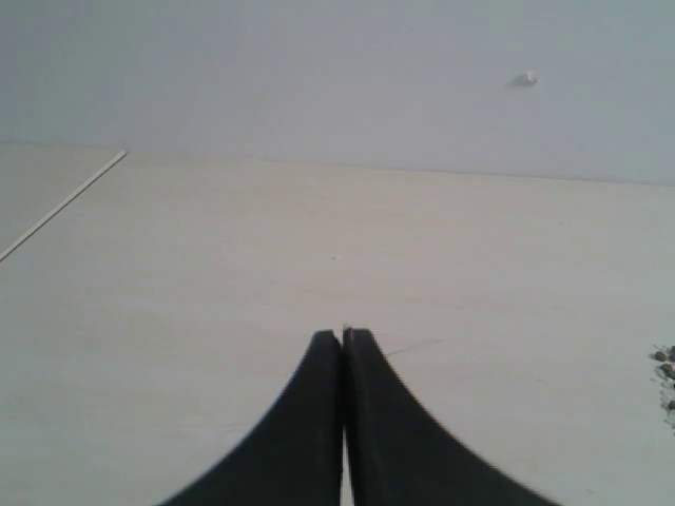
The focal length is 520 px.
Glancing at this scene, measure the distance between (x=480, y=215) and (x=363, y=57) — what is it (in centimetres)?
23.6

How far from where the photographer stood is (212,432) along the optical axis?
342 mm

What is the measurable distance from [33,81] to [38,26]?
8.2 centimetres

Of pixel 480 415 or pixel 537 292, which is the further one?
pixel 537 292

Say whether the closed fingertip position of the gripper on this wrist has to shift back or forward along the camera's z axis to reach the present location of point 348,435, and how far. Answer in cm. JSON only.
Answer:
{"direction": "back", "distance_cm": 1.9}

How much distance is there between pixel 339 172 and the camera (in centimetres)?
70.4

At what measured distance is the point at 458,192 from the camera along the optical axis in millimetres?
653

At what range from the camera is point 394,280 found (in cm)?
48.9

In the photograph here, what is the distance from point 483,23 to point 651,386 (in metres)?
0.41

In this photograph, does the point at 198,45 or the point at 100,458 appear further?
the point at 198,45

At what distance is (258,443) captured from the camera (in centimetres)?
7.4

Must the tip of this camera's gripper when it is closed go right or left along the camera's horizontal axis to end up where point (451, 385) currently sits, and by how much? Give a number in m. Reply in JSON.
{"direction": "right", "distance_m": 0.083}

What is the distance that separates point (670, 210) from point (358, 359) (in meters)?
0.65

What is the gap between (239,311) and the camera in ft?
1.47

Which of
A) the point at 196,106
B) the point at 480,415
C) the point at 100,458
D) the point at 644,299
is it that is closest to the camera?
the point at 100,458

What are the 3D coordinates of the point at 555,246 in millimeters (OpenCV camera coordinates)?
(229, 17, 545)

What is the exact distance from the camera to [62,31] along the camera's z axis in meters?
0.66

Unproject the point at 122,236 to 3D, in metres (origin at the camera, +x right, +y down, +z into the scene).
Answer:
(-0.227, 0.007, 0.556)

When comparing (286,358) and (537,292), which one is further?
(537,292)

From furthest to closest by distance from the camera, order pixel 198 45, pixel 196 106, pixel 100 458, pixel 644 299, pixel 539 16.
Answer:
pixel 196 106, pixel 198 45, pixel 539 16, pixel 644 299, pixel 100 458

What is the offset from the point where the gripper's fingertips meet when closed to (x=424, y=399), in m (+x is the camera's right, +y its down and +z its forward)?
(0.061, 0.088, 0.248)

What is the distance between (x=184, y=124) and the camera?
720 mm

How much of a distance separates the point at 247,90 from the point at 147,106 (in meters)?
0.15

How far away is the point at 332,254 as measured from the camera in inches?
20.77

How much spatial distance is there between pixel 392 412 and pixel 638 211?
0.64 m

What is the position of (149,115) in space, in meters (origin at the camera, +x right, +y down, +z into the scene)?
(-0.257, -0.158, 0.720)

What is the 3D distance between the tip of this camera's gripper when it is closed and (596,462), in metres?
0.28
